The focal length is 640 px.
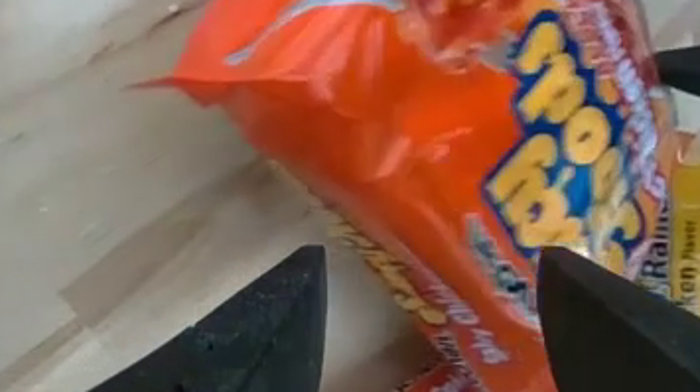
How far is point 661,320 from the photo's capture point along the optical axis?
7.6cm

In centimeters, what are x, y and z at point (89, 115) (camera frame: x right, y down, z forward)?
(-5.0, -1.6, 12.4)

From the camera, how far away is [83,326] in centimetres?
13.4

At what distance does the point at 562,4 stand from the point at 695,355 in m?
0.079

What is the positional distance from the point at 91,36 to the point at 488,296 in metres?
0.091

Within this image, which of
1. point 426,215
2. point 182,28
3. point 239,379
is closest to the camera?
point 239,379

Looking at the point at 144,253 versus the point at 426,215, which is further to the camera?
the point at 144,253

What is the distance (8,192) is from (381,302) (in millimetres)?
97

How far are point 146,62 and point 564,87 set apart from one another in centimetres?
8.4

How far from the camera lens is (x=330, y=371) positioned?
173 mm

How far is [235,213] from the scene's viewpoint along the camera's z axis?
5.77 inches

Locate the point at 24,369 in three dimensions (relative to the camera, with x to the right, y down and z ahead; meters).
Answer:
(-0.064, 0.034, 0.130)

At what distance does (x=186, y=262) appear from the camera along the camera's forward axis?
0.469 ft

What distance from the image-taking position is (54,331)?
13.1 cm

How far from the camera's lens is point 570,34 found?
12.5 cm

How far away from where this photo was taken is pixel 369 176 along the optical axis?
0.101 metres

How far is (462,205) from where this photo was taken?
0.114m

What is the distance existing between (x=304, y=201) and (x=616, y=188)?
73mm

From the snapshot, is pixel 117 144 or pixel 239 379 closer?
pixel 239 379

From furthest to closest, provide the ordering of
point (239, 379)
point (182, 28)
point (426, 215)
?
point (182, 28) > point (426, 215) > point (239, 379)

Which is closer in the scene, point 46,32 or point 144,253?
point 46,32

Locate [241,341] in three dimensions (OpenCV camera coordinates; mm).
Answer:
(-12, 16, 73)

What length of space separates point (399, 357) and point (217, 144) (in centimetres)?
8.5
